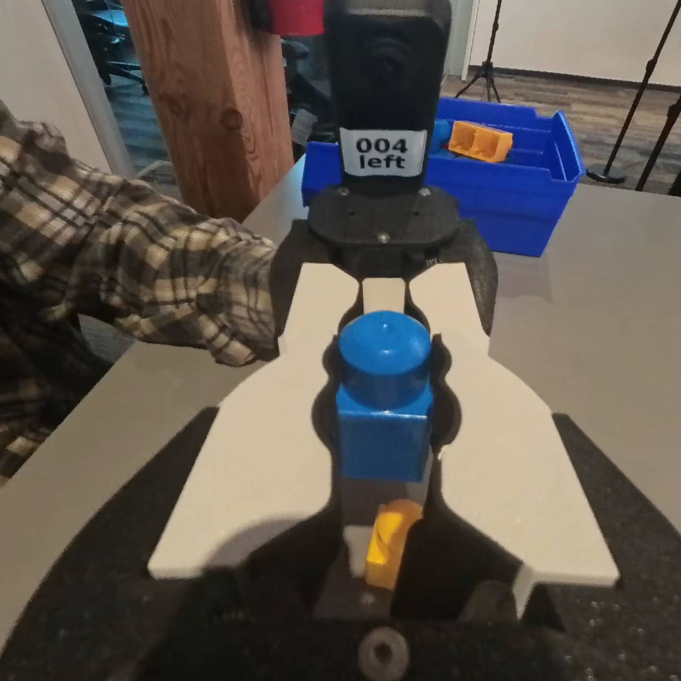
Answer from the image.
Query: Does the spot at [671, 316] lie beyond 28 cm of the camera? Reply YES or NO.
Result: YES
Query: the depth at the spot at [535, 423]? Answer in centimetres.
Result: 8.5 cm
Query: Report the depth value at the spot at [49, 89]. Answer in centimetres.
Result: 193.8 cm
